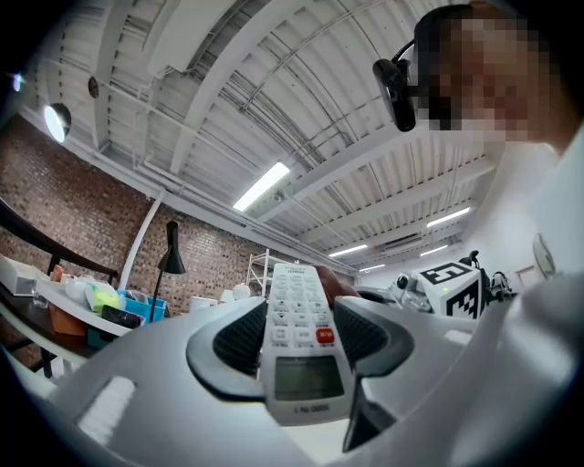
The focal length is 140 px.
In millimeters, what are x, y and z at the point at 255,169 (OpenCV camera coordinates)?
(-673, -1039, 2187)

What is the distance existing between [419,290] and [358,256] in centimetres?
560.6

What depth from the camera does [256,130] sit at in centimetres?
162.8

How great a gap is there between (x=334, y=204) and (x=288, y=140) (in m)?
1.71

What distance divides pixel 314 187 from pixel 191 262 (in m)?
2.46

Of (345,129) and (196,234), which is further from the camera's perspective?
(196,234)

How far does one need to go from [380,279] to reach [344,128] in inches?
222.70

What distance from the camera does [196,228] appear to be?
230.8 centimetres

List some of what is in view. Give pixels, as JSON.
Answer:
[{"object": "remote", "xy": [300, 347]}]

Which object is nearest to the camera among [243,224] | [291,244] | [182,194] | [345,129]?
[345,129]

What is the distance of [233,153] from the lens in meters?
1.90

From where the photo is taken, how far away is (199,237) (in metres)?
2.29

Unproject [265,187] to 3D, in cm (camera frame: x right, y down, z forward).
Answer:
(-39.4, -57.1, 177.1)

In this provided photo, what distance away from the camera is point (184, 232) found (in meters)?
2.11

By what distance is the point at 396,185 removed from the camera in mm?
2364

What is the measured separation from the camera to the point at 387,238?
385.9 centimetres

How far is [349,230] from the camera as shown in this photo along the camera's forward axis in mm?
3913

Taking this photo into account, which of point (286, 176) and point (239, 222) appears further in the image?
point (239, 222)
